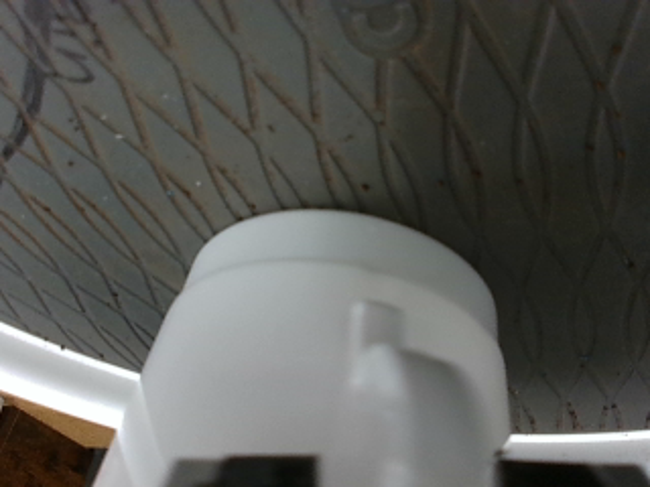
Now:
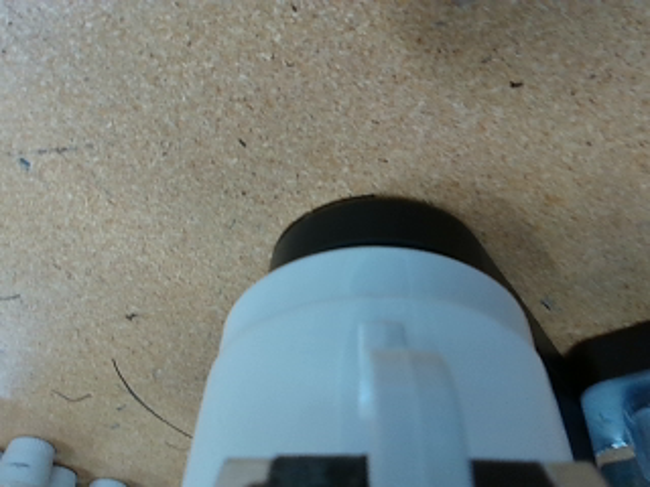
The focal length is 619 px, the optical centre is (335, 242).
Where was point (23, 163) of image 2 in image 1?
out of view
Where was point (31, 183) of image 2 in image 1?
out of view
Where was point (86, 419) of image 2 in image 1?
out of view
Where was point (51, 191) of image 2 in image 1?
out of view
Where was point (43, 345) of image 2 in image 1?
out of view
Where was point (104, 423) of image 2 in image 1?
out of view
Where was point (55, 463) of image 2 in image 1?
out of view
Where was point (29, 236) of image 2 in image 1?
out of view
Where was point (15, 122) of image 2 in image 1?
out of view
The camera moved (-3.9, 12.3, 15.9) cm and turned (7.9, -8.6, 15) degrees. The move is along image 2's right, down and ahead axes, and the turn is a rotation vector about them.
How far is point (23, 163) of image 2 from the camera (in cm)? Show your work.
Same point in image 1: out of view, so can't triangulate
Depth ≈ 29.3 cm
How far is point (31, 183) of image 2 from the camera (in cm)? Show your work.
Same point in image 1: out of view, so can't triangulate
Depth ≈ 30.2 cm
